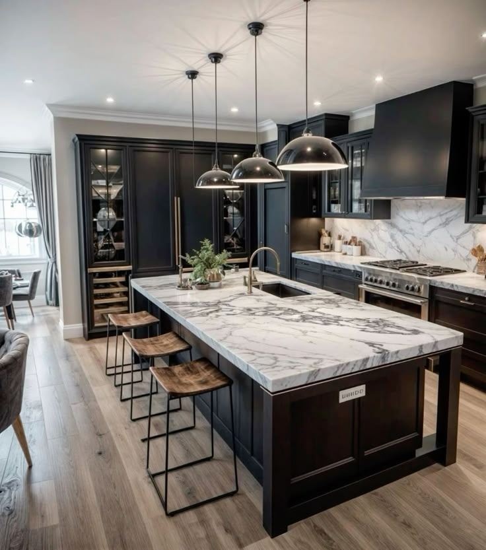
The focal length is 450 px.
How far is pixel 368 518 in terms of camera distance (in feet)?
7.46

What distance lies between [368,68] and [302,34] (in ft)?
3.19

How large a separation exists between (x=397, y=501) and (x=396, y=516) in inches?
5.0

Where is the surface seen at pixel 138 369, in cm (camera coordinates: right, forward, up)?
(-104, 444, -94)

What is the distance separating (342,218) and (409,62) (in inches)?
90.6

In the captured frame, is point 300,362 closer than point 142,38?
Yes

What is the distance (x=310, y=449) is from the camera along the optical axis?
2.28 metres

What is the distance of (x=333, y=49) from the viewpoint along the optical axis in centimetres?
335

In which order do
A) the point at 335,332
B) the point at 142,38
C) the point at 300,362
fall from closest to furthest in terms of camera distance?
the point at 300,362 < the point at 335,332 < the point at 142,38

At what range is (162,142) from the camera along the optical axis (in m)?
5.66

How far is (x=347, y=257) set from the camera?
5.65 m

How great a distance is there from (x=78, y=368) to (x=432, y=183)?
3945 millimetres

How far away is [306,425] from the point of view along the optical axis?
225cm

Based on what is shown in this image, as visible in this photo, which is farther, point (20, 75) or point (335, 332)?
point (20, 75)

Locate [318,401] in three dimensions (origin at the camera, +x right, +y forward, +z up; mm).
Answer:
(383, 2262, -642)

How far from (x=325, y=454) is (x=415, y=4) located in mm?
2584

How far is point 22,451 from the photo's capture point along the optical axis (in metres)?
2.87

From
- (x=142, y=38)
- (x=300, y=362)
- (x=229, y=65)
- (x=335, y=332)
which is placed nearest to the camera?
(x=300, y=362)

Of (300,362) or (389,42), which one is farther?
(389,42)

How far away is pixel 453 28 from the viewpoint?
9.59 ft

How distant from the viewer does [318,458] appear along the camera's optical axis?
7.57 ft

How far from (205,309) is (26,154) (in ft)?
21.4

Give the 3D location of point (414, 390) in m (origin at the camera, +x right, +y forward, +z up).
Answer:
(1.00, 2.62, -0.68)
